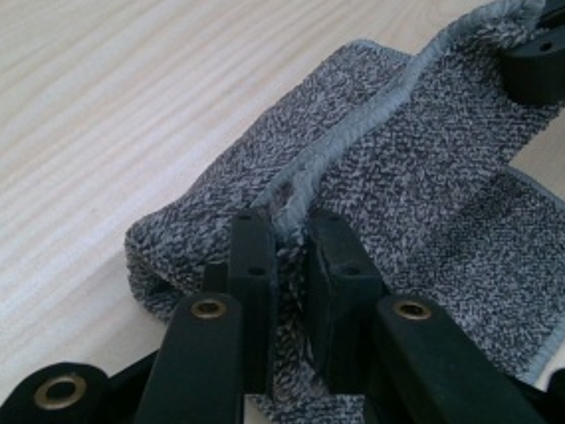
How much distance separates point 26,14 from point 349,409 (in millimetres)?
225

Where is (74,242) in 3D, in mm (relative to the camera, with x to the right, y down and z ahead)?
(-77, 11, 152)

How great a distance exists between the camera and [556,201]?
198 mm

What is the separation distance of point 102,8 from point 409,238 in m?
0.197

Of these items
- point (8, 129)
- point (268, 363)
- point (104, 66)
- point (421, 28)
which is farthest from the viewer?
point (421, 28)

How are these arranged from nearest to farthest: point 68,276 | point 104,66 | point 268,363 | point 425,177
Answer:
point 268,363
point 425,177
point 68,276
point 104,66

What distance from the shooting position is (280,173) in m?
0.105

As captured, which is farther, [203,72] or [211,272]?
[203,72]

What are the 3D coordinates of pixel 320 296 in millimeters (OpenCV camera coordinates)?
(7, 15, 79)

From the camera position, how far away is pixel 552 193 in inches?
7.98

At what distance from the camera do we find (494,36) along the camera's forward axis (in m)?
0.120

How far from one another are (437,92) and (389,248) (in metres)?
0.046

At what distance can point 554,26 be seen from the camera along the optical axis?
0.420 ft

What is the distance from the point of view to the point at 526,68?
11.8 centimetres

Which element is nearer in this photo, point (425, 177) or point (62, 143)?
point (425, 177)

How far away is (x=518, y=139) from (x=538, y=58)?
2.2cm

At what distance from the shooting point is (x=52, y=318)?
5.44 inches

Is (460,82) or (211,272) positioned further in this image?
(460,82)

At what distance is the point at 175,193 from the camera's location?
169 mm

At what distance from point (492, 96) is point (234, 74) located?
120mm

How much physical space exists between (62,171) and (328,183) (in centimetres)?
11.9

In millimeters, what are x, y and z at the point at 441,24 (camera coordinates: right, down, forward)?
(89, -106, 252)

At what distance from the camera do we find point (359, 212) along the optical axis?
0.326 ft
